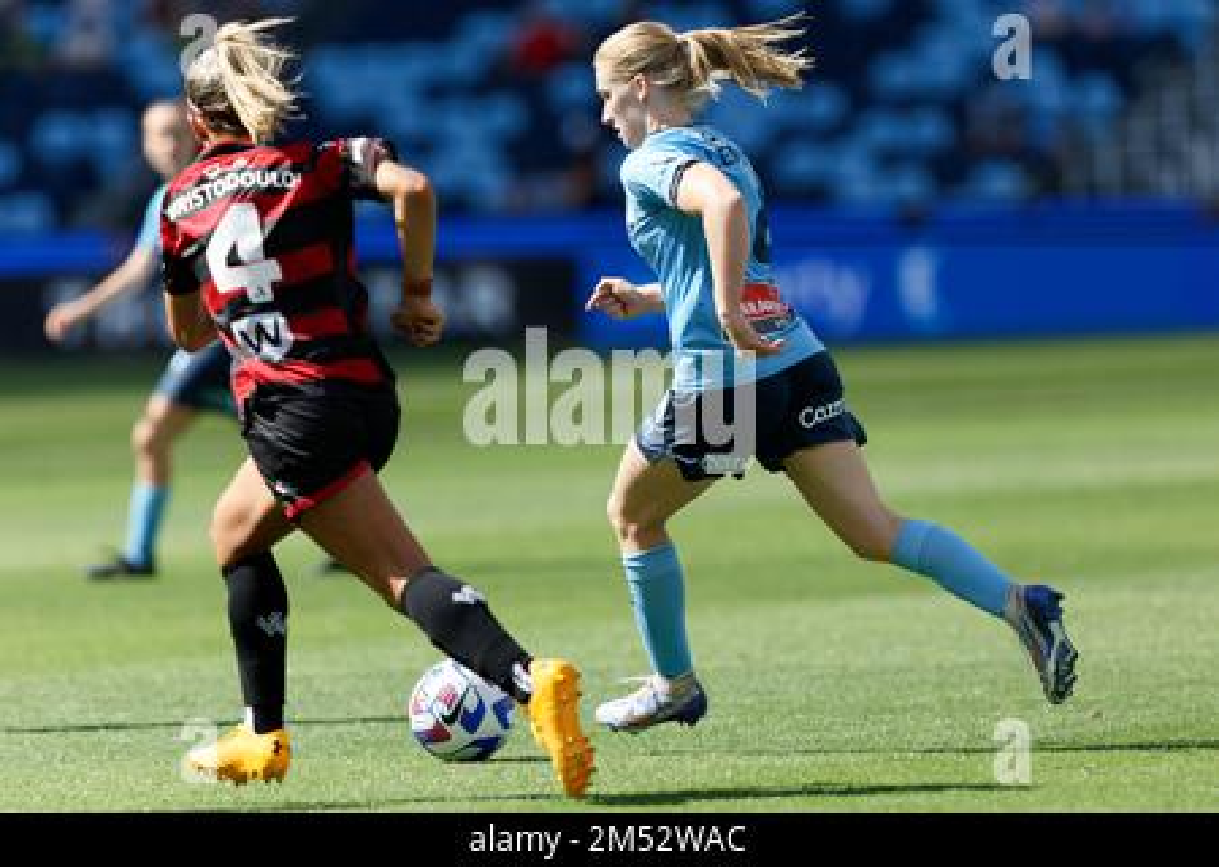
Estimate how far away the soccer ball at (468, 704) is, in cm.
1654.7
